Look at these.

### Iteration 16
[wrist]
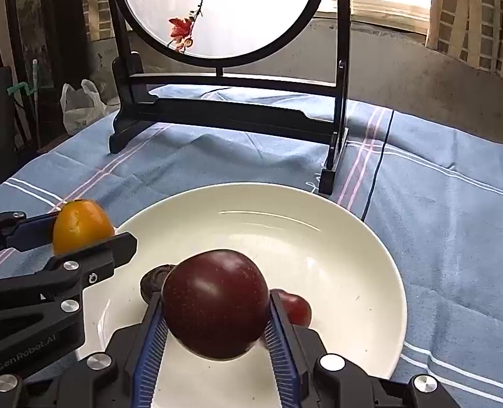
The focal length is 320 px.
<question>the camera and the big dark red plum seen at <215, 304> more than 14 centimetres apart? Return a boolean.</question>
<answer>false</answer>

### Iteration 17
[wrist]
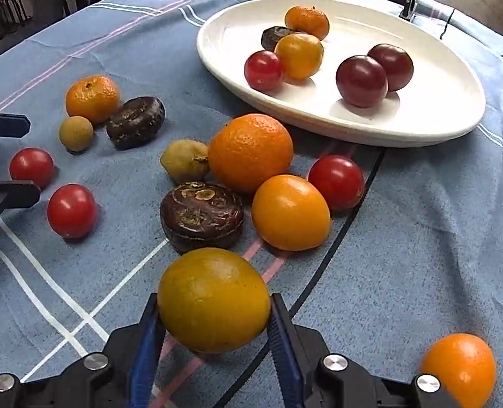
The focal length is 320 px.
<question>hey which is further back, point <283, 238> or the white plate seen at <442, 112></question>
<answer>the white plate seen at <442, 112></answer>
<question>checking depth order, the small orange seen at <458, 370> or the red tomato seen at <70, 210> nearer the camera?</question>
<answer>the small orange</answer>
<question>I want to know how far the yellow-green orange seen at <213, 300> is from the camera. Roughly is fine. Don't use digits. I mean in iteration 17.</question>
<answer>ten centimetres</answer>

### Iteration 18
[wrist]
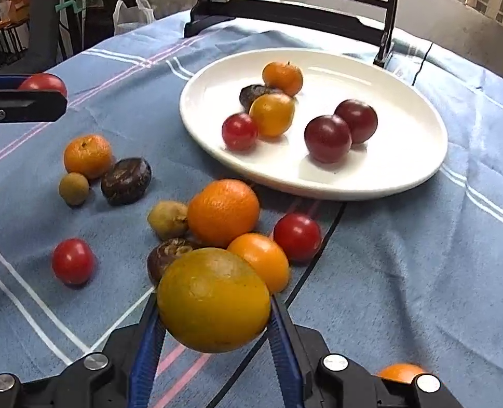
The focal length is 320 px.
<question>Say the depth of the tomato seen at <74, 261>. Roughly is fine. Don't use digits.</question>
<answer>seventeen centimetres</answer>

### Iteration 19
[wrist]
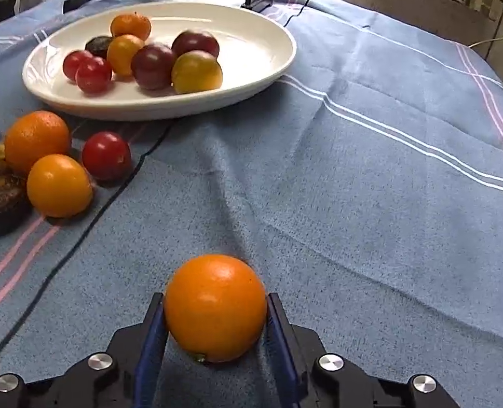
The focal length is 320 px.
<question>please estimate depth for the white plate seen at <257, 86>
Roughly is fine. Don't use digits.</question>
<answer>twenty-one centimetres</answer>
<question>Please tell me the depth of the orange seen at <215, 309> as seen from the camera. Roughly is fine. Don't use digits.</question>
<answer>ten centimetres</answer>
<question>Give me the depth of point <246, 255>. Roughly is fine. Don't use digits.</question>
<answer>fifteen centimetres</answer>
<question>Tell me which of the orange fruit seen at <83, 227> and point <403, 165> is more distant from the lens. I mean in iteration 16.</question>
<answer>point <403, 165></answer>
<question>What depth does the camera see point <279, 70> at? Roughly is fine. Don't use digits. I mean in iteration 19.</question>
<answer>twenty-two centimetres</answer>
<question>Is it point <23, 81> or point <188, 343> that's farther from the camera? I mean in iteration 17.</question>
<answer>point <23, 81></answer>
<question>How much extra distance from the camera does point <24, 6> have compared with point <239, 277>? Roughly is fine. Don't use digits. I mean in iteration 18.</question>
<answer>one hundred seventy centimetres</answer>
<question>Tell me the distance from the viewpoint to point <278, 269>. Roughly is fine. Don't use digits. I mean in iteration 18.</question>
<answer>seventeen centimetres</answer>
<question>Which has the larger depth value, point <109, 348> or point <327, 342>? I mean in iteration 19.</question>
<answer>point <327, 342></answer>
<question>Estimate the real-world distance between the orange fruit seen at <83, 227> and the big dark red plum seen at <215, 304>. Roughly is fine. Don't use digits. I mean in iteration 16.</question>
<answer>nine centimetres</answer>
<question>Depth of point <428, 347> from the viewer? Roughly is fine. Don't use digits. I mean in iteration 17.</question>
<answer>twelve centimetres</answer>
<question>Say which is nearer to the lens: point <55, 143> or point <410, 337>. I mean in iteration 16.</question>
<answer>point <410, 337></answer>
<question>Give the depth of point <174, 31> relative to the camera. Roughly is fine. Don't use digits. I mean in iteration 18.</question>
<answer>fifty-three centimetres</answer>
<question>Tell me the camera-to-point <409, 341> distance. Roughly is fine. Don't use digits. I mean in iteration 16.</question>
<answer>twenty-one centimetres</answer>
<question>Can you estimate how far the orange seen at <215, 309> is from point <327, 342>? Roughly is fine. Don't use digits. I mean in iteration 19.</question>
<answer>six centimetres</answer>
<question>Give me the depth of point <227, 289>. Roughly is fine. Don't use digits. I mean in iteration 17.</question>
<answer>ten centimetres</answer>
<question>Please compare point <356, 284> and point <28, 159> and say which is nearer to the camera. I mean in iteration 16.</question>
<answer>point <356, 284></answer>
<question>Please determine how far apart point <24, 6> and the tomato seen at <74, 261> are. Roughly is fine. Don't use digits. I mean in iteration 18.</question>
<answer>two hundred ninety-eight centimetres</answer>
